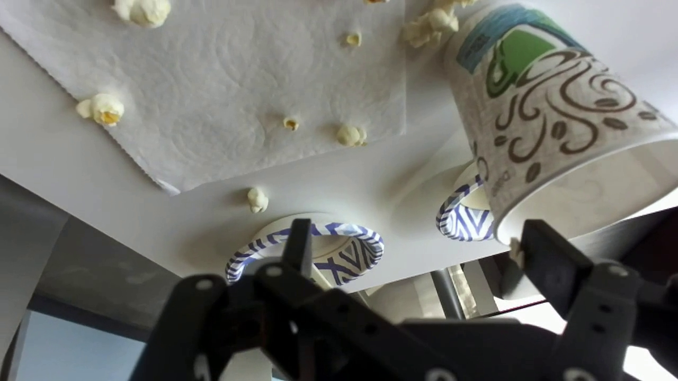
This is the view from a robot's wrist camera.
How far into the scene is the paper sheet seen at 222,95, counting from the camera in metres? Answer in a sentence. The z-distance from the camera to the paper sheet seen at 222,95 is 0.223 m.
How distant is the paper sheet seen at 222,95 from the spot at 86,117 in metres? Answer in a sentence. The real-world distance between the spot at 86,117 and the paper sheet seen at 222,95 is approximately 0.071 m.
Along the viewing direction, how far away is the spot at 603,311 in metres? Answer in a sentence. The estimated depth of the spot at 603,311 from the camera is 0.090 m.
Which object, the spot at 479,89 or the spot at 599,139, has more distance to the camera? Answer in a sentence. Ranking the spot at 479,89 and the spot at 599,139 by depth, the farther comes out as the spot at 479,89.
